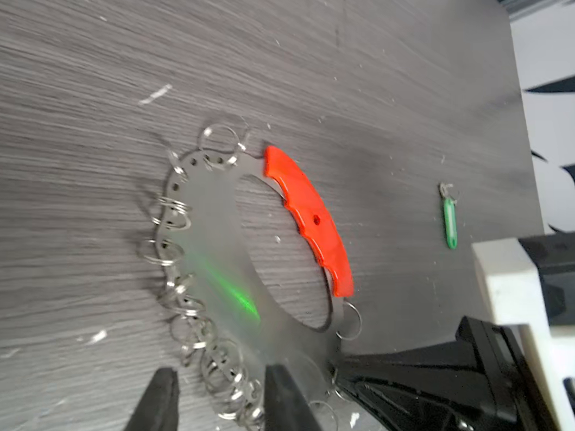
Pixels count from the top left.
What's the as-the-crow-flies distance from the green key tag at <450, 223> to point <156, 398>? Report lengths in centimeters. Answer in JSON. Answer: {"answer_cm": 38.8}
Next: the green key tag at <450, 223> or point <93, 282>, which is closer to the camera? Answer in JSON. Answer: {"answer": "point <93, 282>"}
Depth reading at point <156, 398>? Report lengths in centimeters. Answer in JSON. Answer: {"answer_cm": 7.9}
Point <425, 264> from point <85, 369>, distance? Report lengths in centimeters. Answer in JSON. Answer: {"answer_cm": 31.1}
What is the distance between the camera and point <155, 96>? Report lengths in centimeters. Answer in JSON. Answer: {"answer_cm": 18.1}
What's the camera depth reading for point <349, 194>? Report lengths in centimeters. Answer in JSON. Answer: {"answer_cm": 30.2}
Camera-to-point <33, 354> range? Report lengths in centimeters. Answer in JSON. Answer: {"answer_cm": 13.3}
